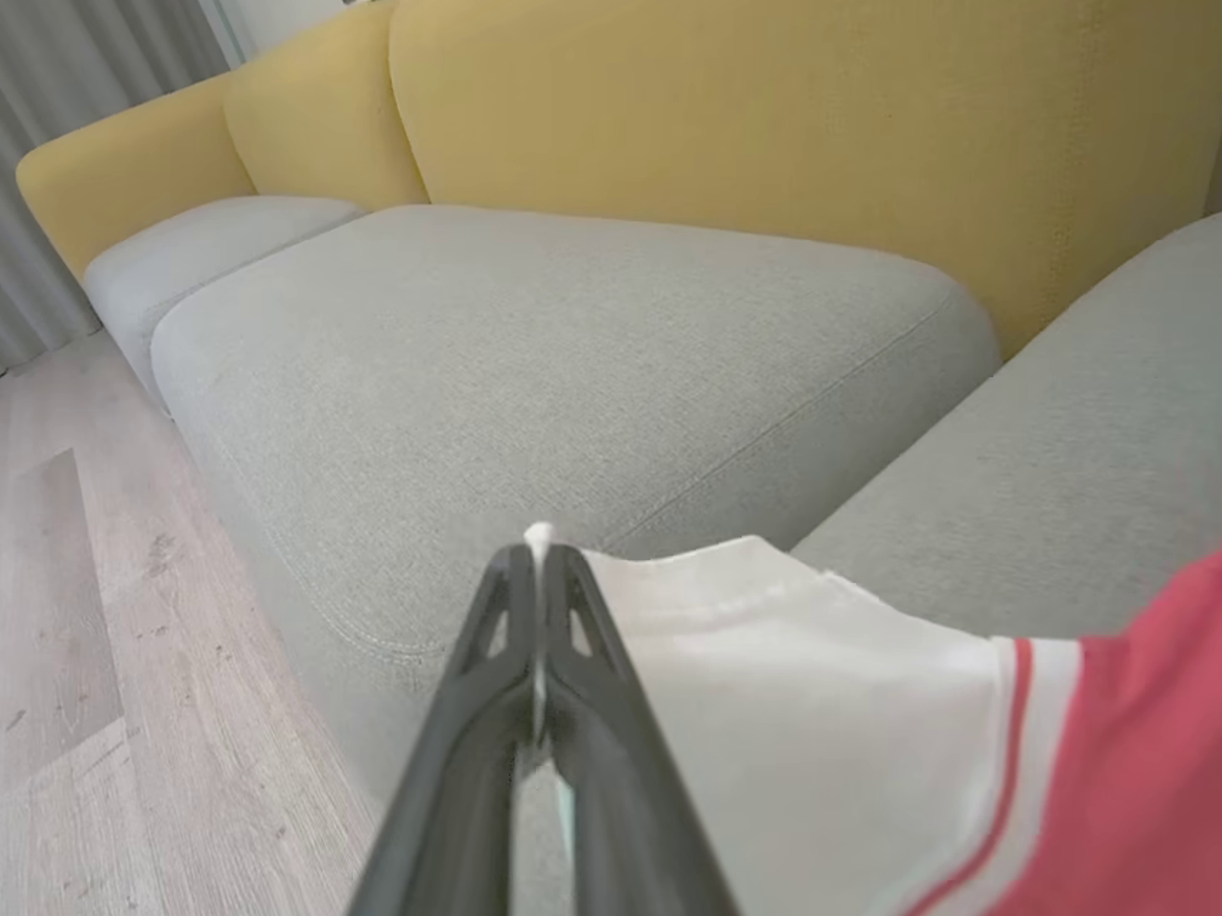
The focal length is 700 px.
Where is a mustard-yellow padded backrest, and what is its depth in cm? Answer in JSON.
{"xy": [945, 113], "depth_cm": 53.9}
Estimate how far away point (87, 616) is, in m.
1.122
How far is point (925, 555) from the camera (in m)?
0.279
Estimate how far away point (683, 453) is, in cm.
42.8
